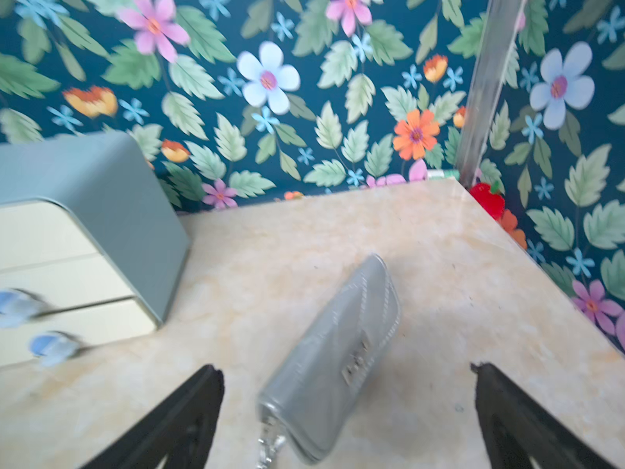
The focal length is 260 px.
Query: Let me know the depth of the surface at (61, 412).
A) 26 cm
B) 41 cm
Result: A
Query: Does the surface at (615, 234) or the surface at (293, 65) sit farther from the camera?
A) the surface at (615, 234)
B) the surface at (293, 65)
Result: B
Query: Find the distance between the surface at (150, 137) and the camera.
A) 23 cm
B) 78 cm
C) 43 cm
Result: C
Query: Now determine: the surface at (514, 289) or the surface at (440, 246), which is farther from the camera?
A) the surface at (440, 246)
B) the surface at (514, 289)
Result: A
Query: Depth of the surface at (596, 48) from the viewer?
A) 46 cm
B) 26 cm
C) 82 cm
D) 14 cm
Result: B
